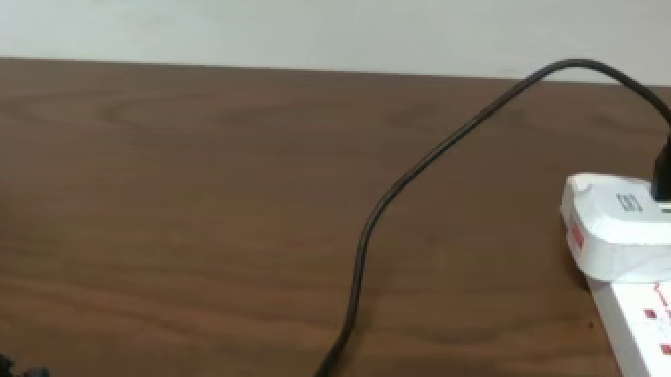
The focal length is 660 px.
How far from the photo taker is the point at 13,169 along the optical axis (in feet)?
1.550

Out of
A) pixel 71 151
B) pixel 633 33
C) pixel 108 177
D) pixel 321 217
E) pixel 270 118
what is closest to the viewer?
pixel 321 217

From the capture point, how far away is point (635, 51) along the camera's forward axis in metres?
0.591

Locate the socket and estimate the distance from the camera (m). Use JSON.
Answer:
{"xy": [649, 296], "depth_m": 0.323}

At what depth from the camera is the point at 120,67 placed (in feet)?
2.062

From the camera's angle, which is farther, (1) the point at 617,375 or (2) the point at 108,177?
(2) the point at 108,177

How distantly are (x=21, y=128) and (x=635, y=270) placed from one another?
1.503 ft

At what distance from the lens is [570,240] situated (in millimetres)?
357

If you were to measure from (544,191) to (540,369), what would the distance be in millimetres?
164

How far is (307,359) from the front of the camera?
1.068ft

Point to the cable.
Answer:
(355, 307)

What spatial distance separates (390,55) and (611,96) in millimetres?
201

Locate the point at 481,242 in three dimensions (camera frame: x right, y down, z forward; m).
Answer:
(0.089, 0.033, 0.405)

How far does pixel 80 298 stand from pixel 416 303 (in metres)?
0.184

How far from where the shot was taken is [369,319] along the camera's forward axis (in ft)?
1.150

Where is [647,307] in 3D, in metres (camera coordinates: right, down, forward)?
(0.149, 0.057, 0.318)

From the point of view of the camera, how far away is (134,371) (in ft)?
1.045

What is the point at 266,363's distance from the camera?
0.323m

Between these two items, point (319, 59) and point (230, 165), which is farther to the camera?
point (319, 59)
